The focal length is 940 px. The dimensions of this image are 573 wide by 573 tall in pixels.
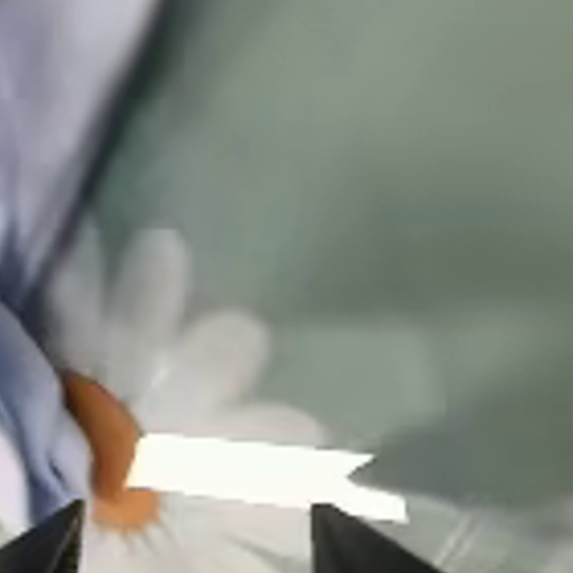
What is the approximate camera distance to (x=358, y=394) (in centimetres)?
16.6

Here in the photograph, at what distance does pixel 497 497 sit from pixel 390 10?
0.262ft

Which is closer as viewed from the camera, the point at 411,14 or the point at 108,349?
the point at 411,14

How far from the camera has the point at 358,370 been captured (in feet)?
0.54

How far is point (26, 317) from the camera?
205 millimetres

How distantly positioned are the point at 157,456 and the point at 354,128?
8.8 centimetres

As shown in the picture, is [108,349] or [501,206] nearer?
[501,206]

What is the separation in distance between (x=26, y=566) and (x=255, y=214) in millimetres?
71

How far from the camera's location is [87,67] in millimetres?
163

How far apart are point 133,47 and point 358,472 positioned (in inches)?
3.37

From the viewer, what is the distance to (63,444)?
0.20 meters

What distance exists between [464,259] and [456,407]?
0.085 ft

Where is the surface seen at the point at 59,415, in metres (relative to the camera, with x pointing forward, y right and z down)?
(0.198, -0.049, 0.028)

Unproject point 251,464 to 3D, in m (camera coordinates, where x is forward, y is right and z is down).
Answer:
(0.186, -0.007, 0.036)

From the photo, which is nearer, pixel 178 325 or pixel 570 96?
pixel 570 96

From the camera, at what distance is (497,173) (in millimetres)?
139

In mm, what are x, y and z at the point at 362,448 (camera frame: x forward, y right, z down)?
(170, 14, 29)

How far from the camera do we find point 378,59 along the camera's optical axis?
5.58 inches

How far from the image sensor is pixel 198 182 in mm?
167

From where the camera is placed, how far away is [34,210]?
0.611ft

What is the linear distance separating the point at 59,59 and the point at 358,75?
0.06 metres
